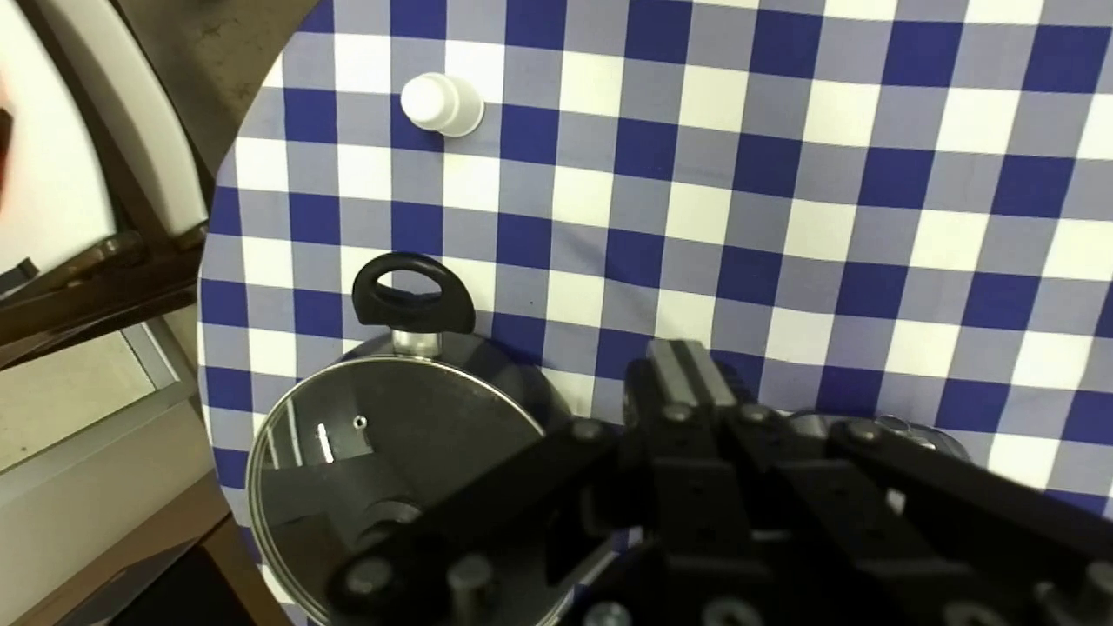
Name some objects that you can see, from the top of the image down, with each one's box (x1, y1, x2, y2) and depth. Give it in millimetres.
black pot with glass lid: [247, 252, 568, 624], 451 mm
shiny metal object: [391, 330, 443, 358], 446 mm

